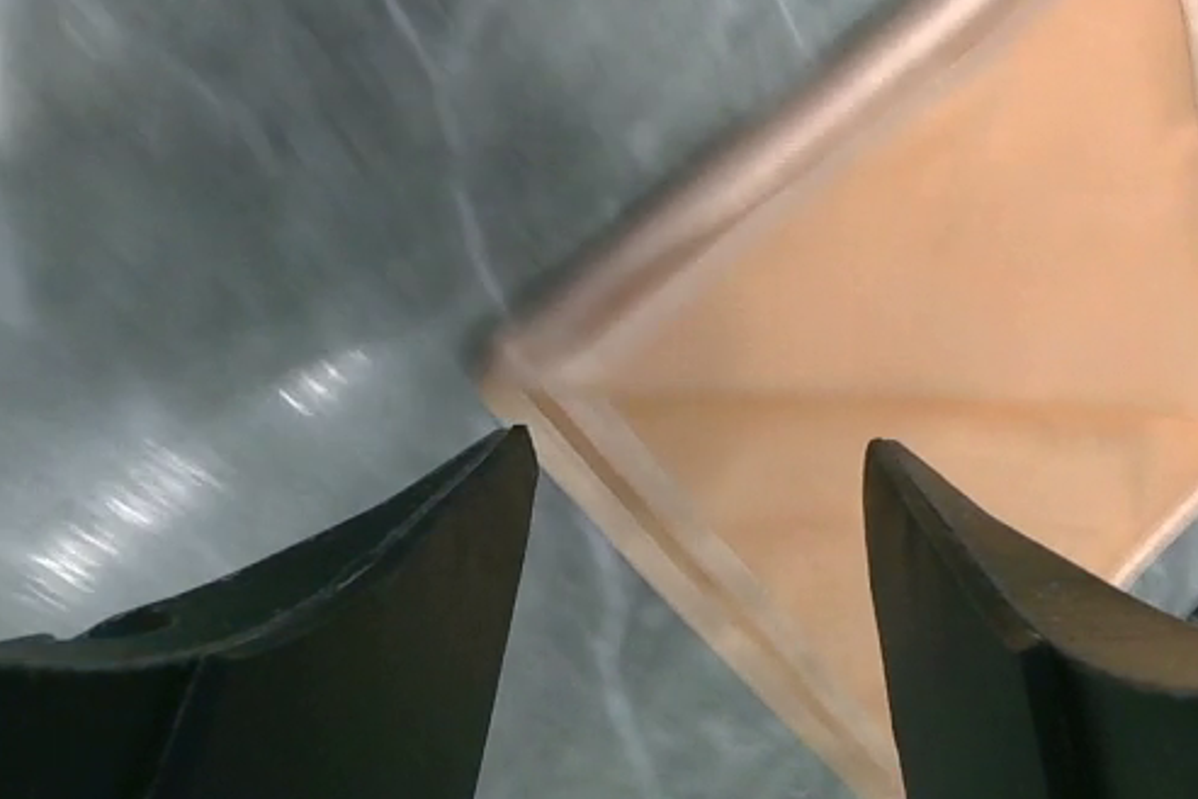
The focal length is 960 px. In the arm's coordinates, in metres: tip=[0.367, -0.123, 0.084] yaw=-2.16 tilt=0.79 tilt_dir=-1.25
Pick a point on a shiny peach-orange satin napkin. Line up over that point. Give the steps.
Shiny peach-orange satin napkin: at (1004, 253)
Where the gripper would land: (535, 346)
Error right in the image ≈ 0.143 m
Error up in the image ≈ 0.008 m
Image right, in the arm's axes = (cos(yaw), sin(yaw)) = (cos(-2.16), sin(-2.16)) = (-0.556, -0.831)
Image up, in the arm's axes = (-sin(yaw), cos(yaw)) = (0.831, -0.556)
Move = error right × image right + error up × image up = 0.143 × (-0.556, -0.831) + 0.008 × (0.831, -0.556) = (-0.073, -0.123) m
Goal = tip + move = (0.367, -0.123) + (-0.073, -0.123) = (0.294, -0.246) m
Length of the move = √((-0.073)² + (-0.123)²) = 0.143 m
Lined up to begin with (within 0.02 m)? 0.143 ≥ 0.02, so no
